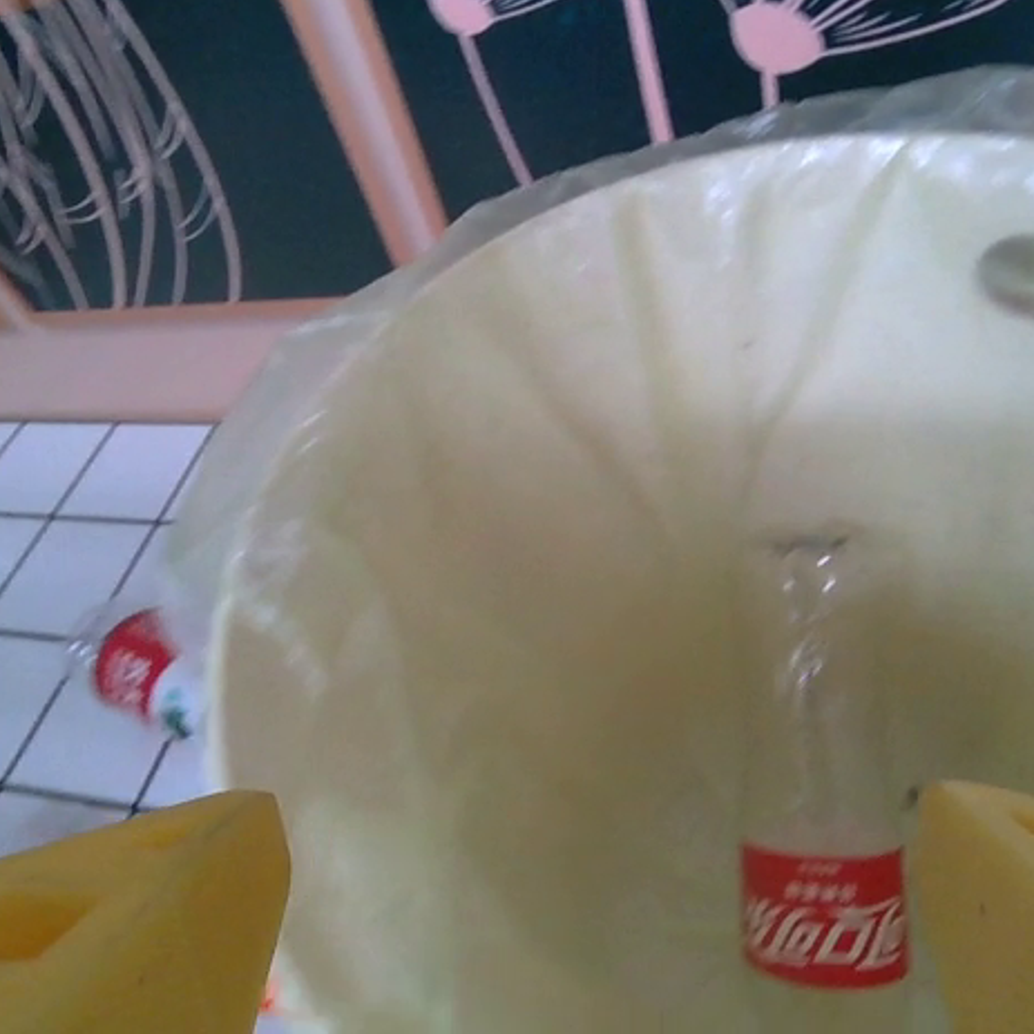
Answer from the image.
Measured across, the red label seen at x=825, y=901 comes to 0.057 meters.
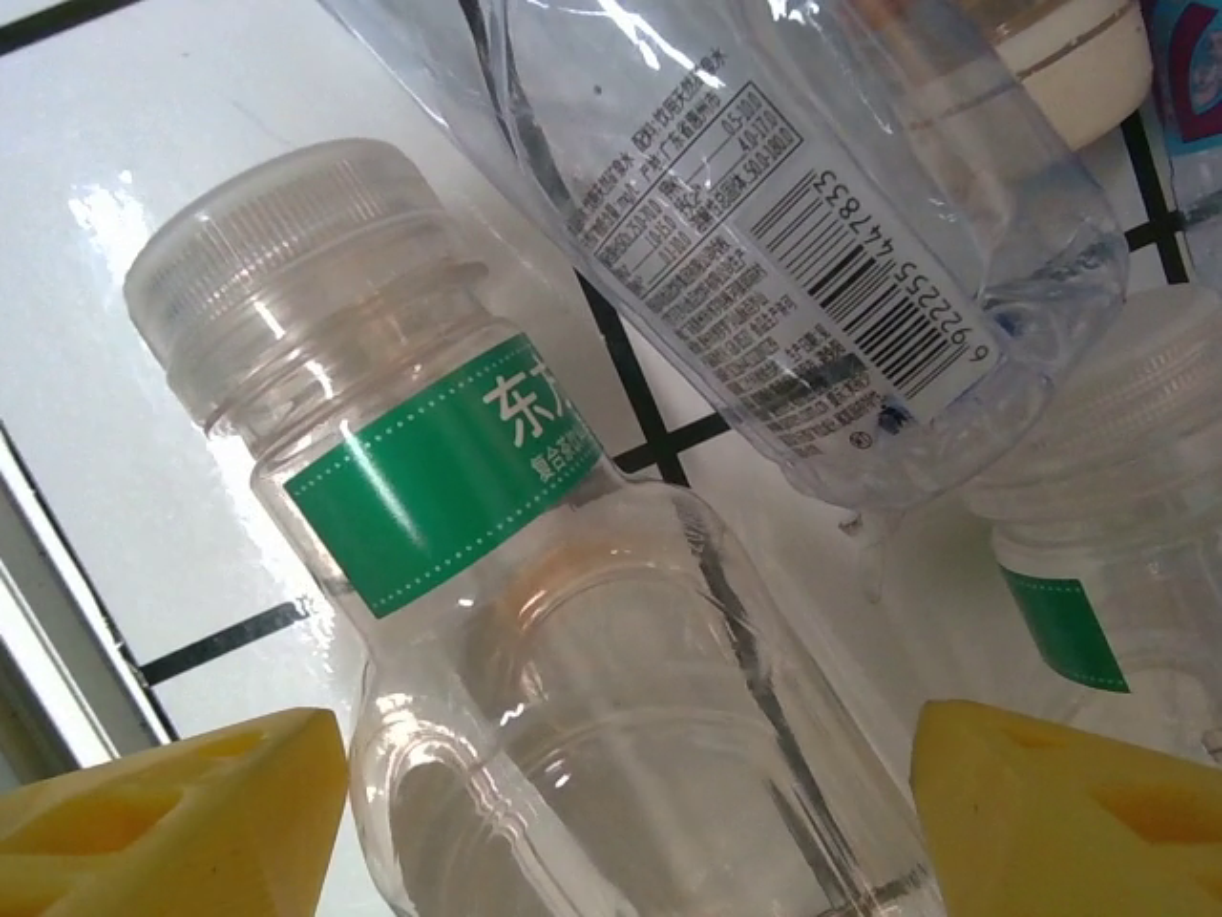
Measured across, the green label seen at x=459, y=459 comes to 0.019 meters.
